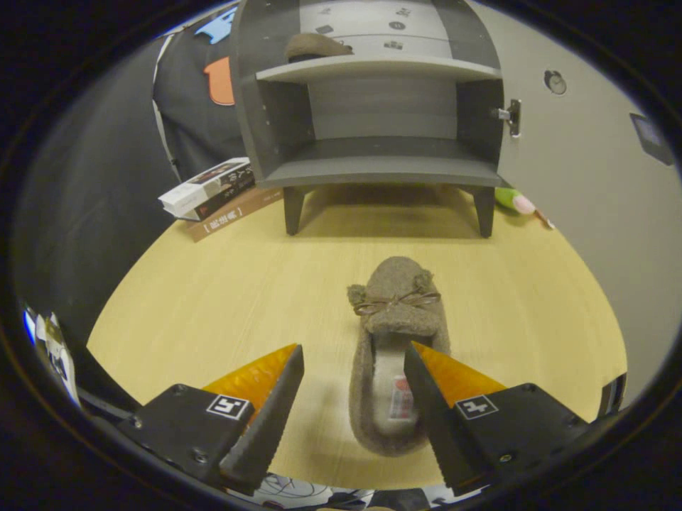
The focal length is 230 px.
Input: How far is the grey shoe cabinet at (380, 121) from me, looking through this camera (inches)? Just the number.
Output: 17.6
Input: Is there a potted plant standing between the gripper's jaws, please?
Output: No, there isn't.
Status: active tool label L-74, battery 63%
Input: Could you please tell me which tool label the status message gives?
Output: The status message gives the tool label as L-74.
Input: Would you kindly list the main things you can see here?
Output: I can see a grey cabinet, brown shoes, two stacked books, a light wooden table and a gripper's two jaws.
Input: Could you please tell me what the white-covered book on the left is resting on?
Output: On another, brown book
